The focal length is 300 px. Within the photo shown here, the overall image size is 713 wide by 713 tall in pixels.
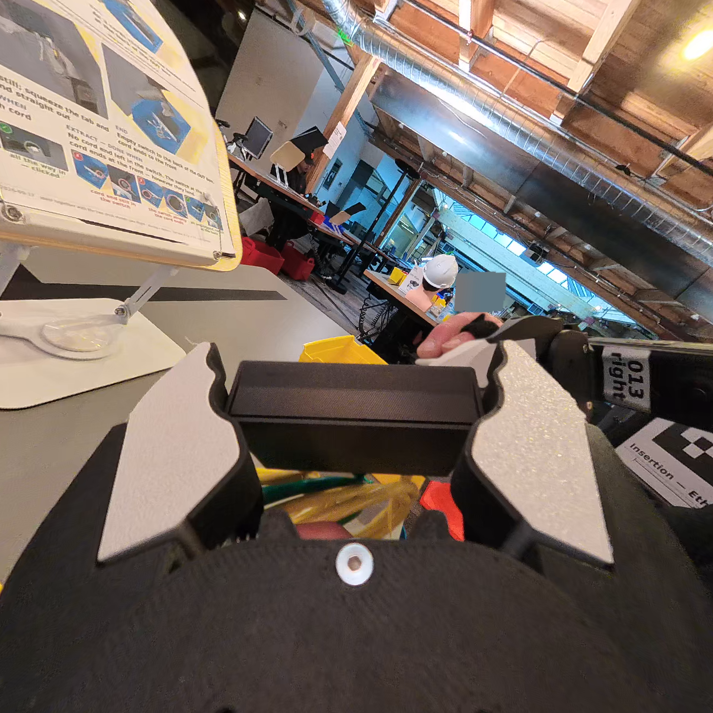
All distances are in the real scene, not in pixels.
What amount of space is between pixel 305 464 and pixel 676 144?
16.303 ft

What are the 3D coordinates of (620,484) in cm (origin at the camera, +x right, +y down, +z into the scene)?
(5.8, 2.8, 6.5)

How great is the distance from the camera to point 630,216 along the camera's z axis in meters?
3.204

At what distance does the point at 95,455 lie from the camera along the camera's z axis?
0.236 ft

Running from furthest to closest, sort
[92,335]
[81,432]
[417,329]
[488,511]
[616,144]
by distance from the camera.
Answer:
[616,144], [417,329], [92,335], [81,432], [488,511]

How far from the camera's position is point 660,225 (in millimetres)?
3111

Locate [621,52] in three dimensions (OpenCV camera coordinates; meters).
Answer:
(2.328, -2.677, 2.632)

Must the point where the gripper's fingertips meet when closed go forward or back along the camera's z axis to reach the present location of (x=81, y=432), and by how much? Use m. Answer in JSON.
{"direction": "forward", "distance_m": 0.160}

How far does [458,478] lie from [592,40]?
12.521 ft

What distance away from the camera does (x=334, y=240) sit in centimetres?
406.0

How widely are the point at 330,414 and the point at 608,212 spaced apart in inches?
191.07

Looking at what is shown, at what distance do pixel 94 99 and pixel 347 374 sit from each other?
41.2 cm

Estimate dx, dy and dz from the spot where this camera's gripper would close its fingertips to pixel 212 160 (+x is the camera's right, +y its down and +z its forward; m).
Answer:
(-0.206, -0.271, 0.286)

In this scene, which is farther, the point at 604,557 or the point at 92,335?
the point at 92,335

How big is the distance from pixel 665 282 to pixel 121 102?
522.2 centimetres

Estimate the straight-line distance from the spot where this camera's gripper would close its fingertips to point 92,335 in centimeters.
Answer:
42.7

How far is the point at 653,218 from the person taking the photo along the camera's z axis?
3.101 metres

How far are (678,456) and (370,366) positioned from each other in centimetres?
75.2

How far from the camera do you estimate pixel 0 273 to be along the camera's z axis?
278 mm

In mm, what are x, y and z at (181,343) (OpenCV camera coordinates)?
(-291, -22, 496)

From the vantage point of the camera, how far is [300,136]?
2.431 meters

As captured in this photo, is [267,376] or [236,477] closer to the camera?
[236,477]

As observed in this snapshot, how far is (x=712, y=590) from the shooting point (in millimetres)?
247

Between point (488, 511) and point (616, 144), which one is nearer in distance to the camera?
point (488, 511)

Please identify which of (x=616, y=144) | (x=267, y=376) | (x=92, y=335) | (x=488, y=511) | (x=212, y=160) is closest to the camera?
(x=488, y=511)

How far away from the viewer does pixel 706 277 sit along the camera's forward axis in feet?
11.193

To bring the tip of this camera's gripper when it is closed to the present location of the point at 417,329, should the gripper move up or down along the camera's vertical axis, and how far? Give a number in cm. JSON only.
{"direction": "up", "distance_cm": 24.1}
